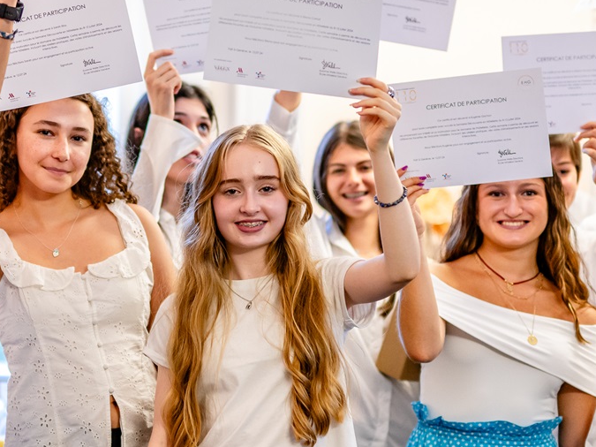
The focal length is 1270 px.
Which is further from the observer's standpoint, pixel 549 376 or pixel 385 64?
pixel 385 64

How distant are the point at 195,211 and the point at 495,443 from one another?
73cm

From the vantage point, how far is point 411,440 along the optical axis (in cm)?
263

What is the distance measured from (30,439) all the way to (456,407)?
84 centimetres

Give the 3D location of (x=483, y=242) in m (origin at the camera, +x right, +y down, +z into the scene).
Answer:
(0.39, 0.04, 2.76)

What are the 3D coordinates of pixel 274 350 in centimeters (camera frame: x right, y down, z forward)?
(-5, 23, 237)

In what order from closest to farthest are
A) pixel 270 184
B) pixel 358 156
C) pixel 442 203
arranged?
1. pixel 270 184
2. pixel 358 156
3. pixel 442 203

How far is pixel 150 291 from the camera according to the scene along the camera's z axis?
8.47ft

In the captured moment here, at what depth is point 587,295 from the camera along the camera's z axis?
269 centimetres

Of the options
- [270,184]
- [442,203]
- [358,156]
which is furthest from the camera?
[442,203]

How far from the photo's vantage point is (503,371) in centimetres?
257

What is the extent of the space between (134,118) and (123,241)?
823 millimetres

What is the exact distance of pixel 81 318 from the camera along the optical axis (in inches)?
96.3

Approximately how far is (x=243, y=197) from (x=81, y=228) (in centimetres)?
39

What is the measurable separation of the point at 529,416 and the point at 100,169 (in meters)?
1.01

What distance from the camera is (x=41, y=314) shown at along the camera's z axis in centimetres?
242

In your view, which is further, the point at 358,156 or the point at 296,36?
the point at 358,156

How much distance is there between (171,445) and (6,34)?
81cm

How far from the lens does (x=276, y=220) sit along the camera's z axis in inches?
96.2

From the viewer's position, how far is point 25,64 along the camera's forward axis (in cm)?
250

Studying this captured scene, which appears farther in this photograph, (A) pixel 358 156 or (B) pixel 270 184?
(A) pixel 358 156

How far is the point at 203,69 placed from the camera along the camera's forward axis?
2.76 meters

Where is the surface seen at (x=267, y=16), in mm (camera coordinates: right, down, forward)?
(-61, -404, 2476)
